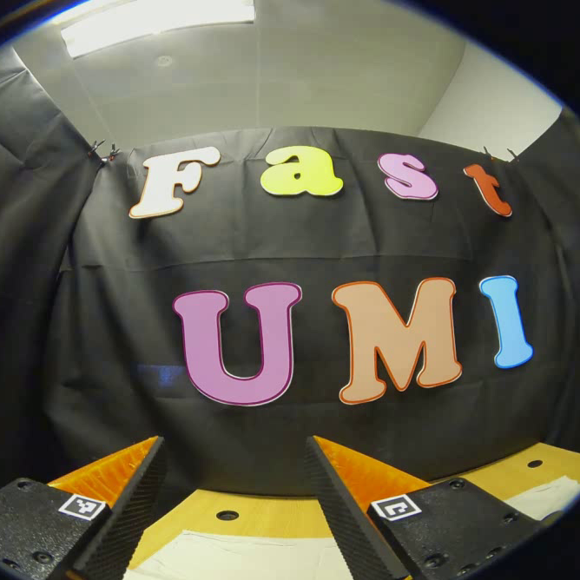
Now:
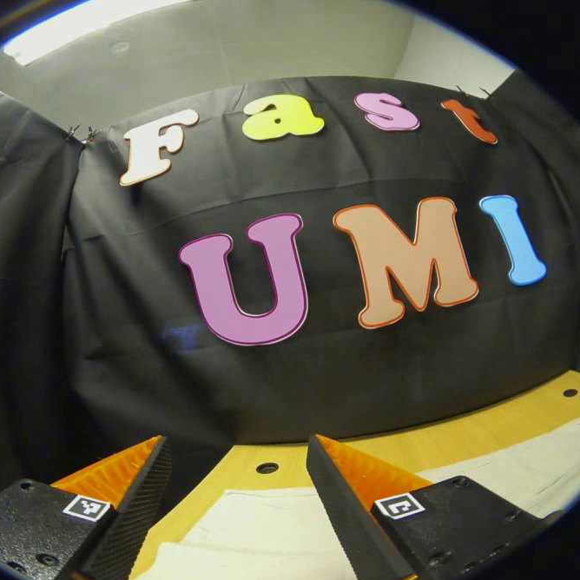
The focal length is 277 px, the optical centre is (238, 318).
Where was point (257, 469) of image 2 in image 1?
[217, 515]
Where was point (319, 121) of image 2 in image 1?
[338, 183]
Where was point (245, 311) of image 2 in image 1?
[229, 371]
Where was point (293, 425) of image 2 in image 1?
[259, 481]
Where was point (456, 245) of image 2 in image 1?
[448, 328]
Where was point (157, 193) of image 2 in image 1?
[164, 233]
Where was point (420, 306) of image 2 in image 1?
[402, 386]
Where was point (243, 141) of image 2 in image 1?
[259, 193]
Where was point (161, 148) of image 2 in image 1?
[177, 185]
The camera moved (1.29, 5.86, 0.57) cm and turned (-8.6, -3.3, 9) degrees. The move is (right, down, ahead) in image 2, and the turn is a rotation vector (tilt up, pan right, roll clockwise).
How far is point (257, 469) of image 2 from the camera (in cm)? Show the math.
Match in image 1: (217, 515)
Lens distortion: too large to triangulate
Estimated depth ≈ 58.9 cm
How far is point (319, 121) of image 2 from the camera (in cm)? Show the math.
Match in image 1: (338, 183)
Lens distortion: too large to triangulate
Estimated depth ≈ 54.4 cm
